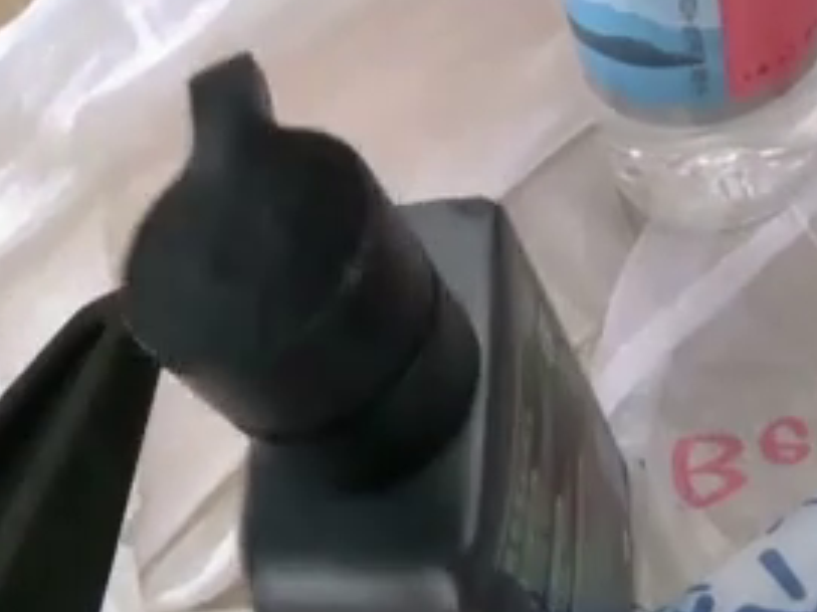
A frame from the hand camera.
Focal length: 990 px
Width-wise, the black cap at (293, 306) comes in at 2.9cm.
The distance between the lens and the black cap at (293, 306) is 10.0cm.
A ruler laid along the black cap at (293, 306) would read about 4.3cm.
